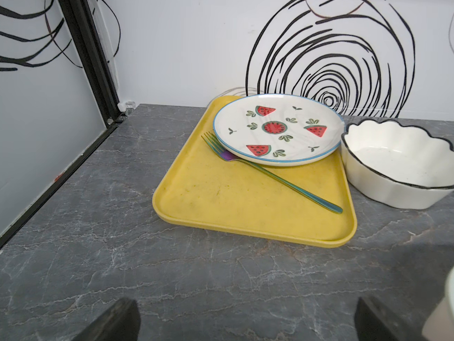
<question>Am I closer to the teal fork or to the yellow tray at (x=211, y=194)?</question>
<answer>the yellow tray</answer>
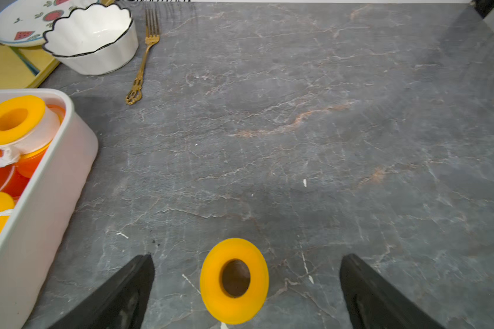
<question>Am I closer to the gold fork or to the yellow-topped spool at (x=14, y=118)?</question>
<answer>the yellow-topped spool</answer>
